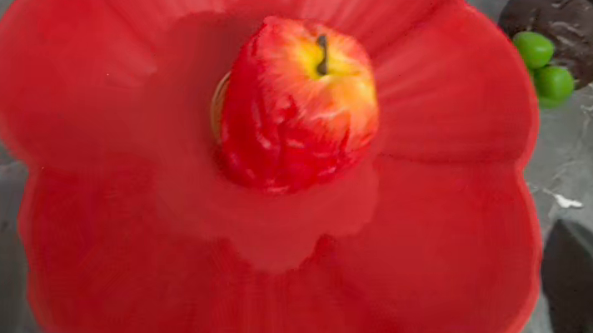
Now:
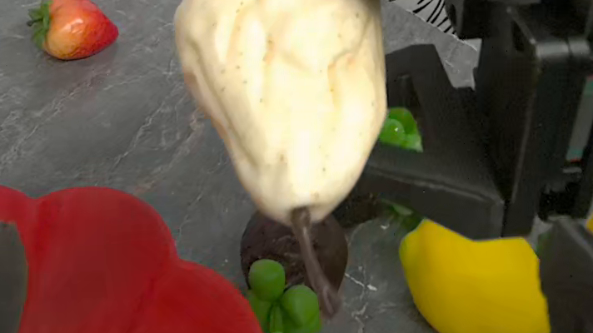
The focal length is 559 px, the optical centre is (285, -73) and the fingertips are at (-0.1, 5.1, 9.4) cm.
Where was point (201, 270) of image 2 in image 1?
[480, 18]
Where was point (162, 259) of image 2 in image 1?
out of view
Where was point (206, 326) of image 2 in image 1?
[481, 64]
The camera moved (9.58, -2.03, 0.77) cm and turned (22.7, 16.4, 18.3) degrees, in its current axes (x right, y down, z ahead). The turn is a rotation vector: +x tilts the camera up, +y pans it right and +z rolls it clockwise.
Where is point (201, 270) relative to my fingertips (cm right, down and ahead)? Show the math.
Same point in image 1: (480, 18)
Lens distortion: small
With the camera's turn undone = (480, 18) rotated by (-22.7, -16.4, -18.3) degrees = (384, 208)
Shift in x = 384 - 201 = 183 px
Pixels from centre = 384 - 285 = 99 px
Depth = (focal length · move right - pixels from centre · move ahead) / shift = (559 · 9.58 - 99 · 0.77) / 183 = (5355.22 - 76.23) / 183 = 5278.99 / 183 = 28.8 cm
Right of the camera ≈ -4.4 cm
Down from the camera ≈ 16.5 cm
Offset = (right, down, depth) - fingertips = (-4.4, 16.5, 28.8) - (-0.1, 5.1, 9.4) = (-4.3, 11.4, 19.4) cm
Between the fingers? no
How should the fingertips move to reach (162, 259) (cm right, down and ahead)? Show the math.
Same point in image 1: out of view, so can't triangulate
Estimated depth ≈ 29.2 cm
Right of the camera ≈ -6.4 cm
Down from the camera ≈ 16.2 cm
Offset = (right, down, depth) - fingertips = (-6.4, 16.2, 29.2) - (-0.1, 5.1, 9.4) = (-6.3, 11.1, 19.8) cm
Between the fingers? no
